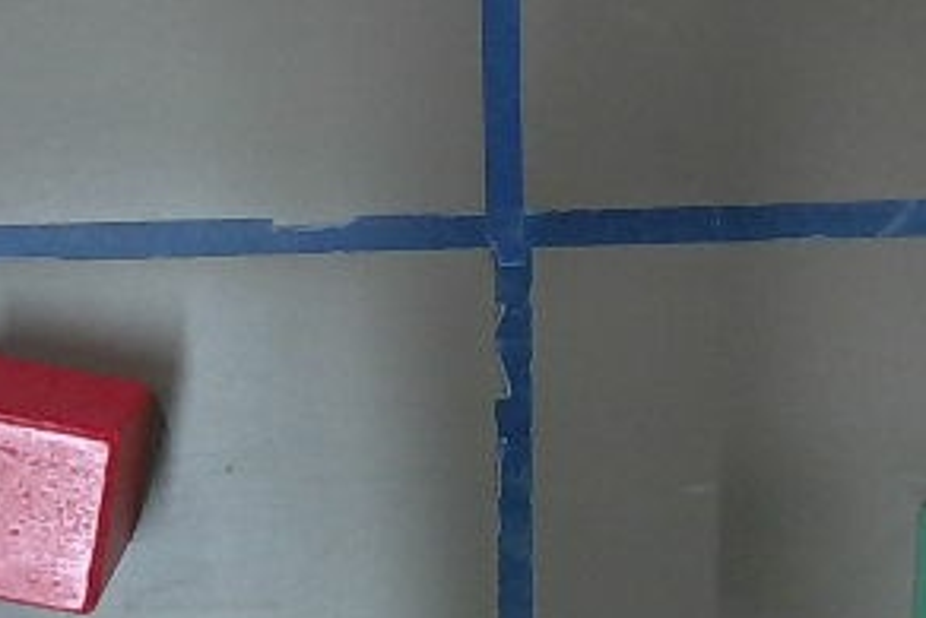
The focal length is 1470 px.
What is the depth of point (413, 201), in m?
0.391
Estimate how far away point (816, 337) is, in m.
0.398
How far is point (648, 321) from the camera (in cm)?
39.7
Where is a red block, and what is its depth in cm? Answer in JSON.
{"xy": [33, 451], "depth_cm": 35.4}
